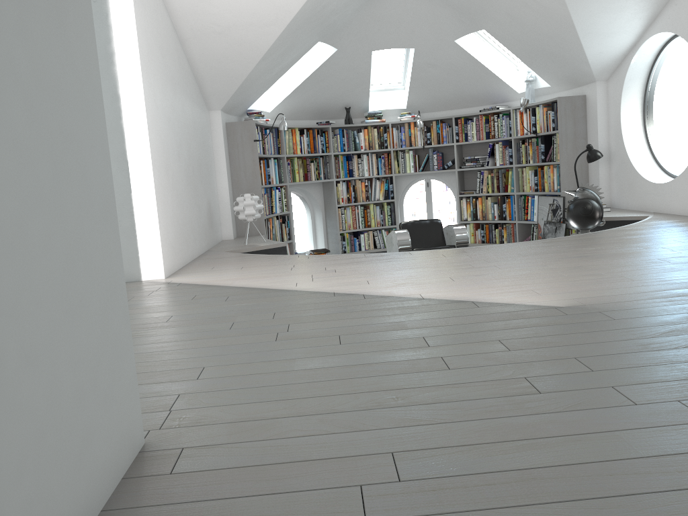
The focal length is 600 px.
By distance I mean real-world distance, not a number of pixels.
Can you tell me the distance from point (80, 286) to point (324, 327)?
1.44 meters

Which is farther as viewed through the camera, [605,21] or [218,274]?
[605,21]

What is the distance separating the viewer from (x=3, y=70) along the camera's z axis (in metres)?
0.98

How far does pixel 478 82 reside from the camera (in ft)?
27.1

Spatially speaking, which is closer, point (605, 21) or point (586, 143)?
point (605, 21)

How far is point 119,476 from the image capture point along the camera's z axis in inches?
52.9

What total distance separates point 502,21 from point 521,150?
2016 mm

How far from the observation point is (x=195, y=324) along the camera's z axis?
9.17 ft

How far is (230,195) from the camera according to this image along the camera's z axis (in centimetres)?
691

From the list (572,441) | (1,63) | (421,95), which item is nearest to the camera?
(1,63)

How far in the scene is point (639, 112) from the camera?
667 cm

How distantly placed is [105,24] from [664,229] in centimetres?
449

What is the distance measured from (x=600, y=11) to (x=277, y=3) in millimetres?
3055

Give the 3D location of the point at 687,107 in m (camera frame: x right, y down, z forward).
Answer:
(16.52, -6.39, 28.62)

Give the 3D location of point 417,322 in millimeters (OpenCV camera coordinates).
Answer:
(310, 349, 2510)

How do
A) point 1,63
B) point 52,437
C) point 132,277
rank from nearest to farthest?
point 1,63 → point 52,437 → point 132,277

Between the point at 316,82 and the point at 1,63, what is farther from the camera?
the point at 316,82

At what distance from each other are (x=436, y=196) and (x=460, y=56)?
2605 cm

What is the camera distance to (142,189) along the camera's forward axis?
4.23 metres

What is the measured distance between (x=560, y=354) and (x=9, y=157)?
5.52 feet

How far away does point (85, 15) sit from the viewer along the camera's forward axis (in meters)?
1.37

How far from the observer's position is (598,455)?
4.21ft

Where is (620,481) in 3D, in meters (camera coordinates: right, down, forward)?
(0.55, 0.48, 1.18)
